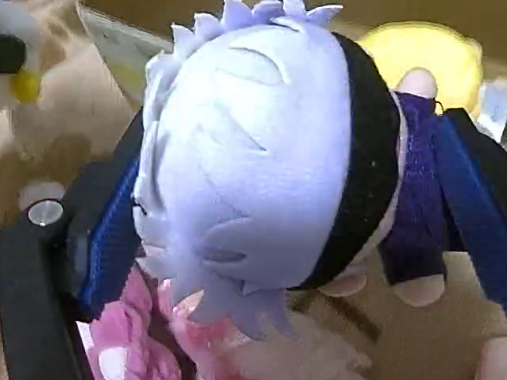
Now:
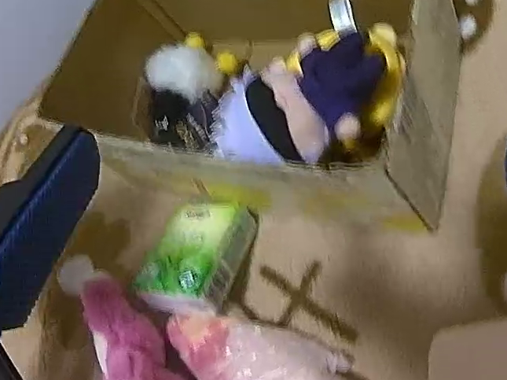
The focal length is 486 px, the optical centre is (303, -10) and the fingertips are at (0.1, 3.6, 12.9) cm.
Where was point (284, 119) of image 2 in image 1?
[386, 94]
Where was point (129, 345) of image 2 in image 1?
[126, 303]
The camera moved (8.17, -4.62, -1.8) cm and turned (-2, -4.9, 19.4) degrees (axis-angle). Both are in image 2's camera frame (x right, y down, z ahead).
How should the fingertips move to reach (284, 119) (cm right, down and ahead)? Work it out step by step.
In image 1: (386, 94)
Lens distortion: small
Without the rotation = (386, 94) rotated by (2, 4.9, -19.4) degrees = (456, 38)
Disparity in x = 456 - 284 = 172 px
Pixels from centre = 456 - 303 = 153 px
Depth = (focal length * move right - pixels from centre * move ahead) / disparity = (486 * 8.17 - 153 * (-1.8)) / 172 = (3970.62 - (-275.4)) / 172 = 4246.02 / 172 = 24.7 cm
Right of the camera = (x - centre x) * depth / focal length = (284 - 303) * 24.7 / 486 = -1.0 cm
Down from the camera = (y - centre y) * depth / focal length = (119 - (-10)) * 24.7 / 486 = 6.6 cm
Offset = (right, down, depth) - fingertips = (-1.0, 6.6, 24.7) - (0.1, 3.6, 12.9) = (-1.1, 3.0, 11.8) cm
Between the fingers? no
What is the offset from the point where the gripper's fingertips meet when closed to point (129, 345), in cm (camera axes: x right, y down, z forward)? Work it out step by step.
In image 1: (126, 303)
Lens distortion: too large to triangulate
Depth by eye: about 21.0 cm
Right of the camera: about -10.0 cm
Down from the camera: about 20.4 cm
Offset = (right, down, depth) - fingertips = (-10.0, 20.4, 21.0) - (0.1, 3.6, 12.9) = (-10.1, 16.8, 8.1) cm
Between the fingers? no
